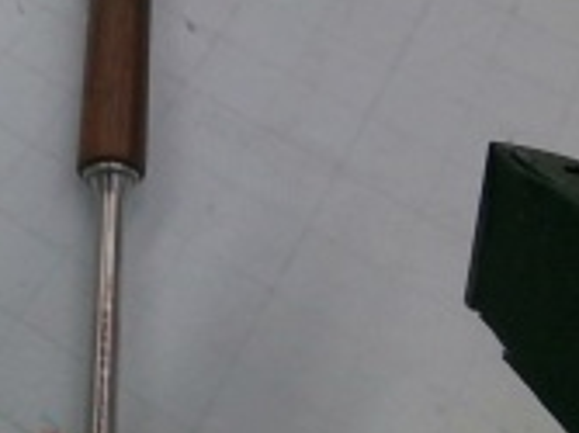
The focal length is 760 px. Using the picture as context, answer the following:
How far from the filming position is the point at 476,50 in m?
0.238

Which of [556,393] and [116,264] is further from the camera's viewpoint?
[116,264]

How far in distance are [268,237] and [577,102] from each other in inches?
4.10

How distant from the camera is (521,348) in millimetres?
103

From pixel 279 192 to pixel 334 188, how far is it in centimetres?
1.5

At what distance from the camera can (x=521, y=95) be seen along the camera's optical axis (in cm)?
23.4

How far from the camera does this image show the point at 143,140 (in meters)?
0.185

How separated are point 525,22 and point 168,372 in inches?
6.11

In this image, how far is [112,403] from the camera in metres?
0.169

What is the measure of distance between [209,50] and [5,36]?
0.059 meters

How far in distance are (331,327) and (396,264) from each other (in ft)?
0.081

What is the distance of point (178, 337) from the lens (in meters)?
0.179

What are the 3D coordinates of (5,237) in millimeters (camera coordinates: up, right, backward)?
(-6, -70, -177)

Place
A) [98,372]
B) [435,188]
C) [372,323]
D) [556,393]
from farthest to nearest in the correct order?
[435,188], [372,323], [98,372], [556,393]

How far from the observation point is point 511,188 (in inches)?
4.06

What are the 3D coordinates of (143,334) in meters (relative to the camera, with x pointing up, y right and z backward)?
(-0.028, -0.034, -0.177)

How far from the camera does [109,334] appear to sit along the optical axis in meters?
0.175

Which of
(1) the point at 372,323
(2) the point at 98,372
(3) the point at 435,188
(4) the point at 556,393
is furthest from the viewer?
(3) the point at 435,188

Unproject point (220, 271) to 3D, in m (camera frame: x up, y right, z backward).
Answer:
(-0.014, -0.018, -0.189)

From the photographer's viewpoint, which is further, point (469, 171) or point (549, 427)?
point (469, 171)

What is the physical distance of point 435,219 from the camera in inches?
8.28

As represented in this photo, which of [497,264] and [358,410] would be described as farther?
[358,410]
